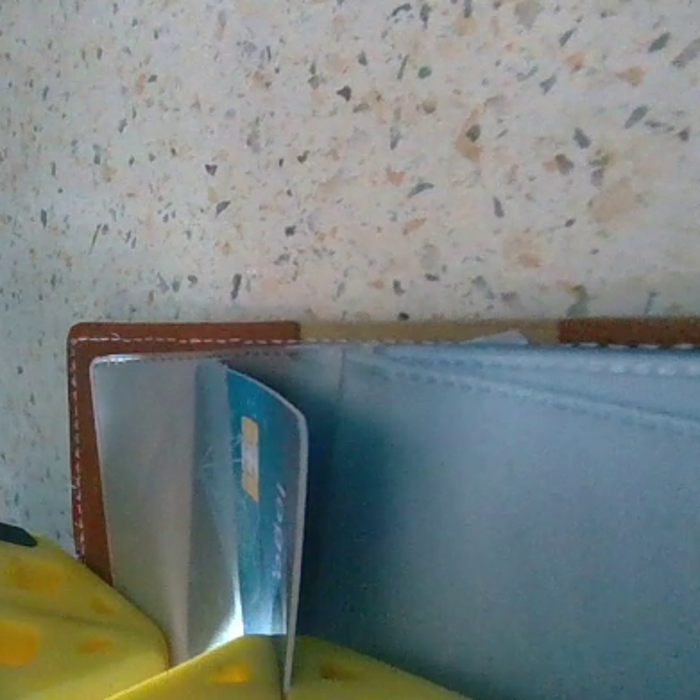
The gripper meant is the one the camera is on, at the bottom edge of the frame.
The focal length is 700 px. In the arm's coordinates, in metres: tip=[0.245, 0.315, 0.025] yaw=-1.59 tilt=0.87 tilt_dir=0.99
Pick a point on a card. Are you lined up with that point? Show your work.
Card: pixel (258, 495)
Where the gripper would land, going straight down: (345, 647)
Error right in the image ~ -0.010 m
Error up in the image ~ 0.022 m
Image right, in the arm's axes = (cos(yaw), sin(yaw)) = (cos(-1.59), sin(-1.59)) = (-0.019, -1.000)
Image up, in the arm's axes = (-sin(yaw), cos(yaw)) = (1.000, -0.019)
Move = error right * image right + error up * image up = -0.010 * (-0.019, -1.000) + 0.022 * (1.000, -0.019) = (0.022, 0.010) m
Goal = tip + move = (0.245, 0.315) + (0.022, 0.010) = (0.267, 0.325) m
Distance to move = sqrt(0.022**2 + 0.010**2) = 0.024 m
Lined up (within 0.02 m)? 0.024 >= 0.02, so no
